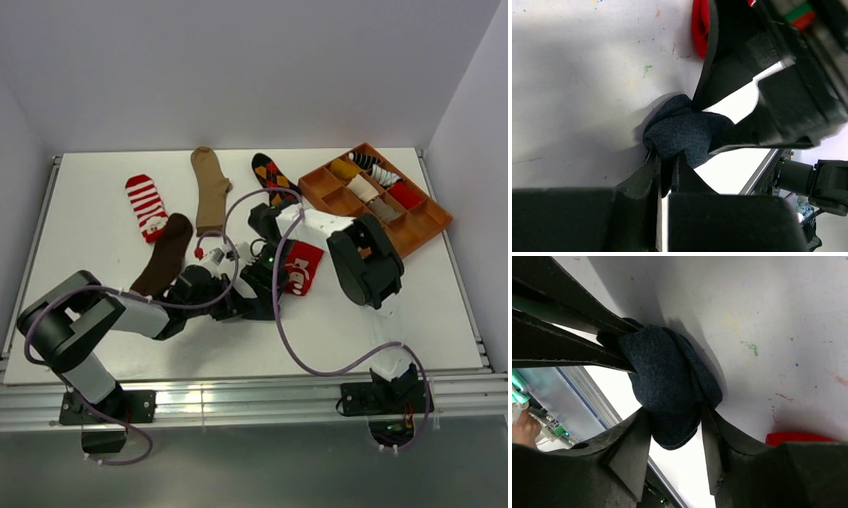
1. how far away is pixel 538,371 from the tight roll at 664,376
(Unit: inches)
15.7 inches
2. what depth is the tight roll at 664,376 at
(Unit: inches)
4.4 inches
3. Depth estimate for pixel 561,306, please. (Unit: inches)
2.9 inches
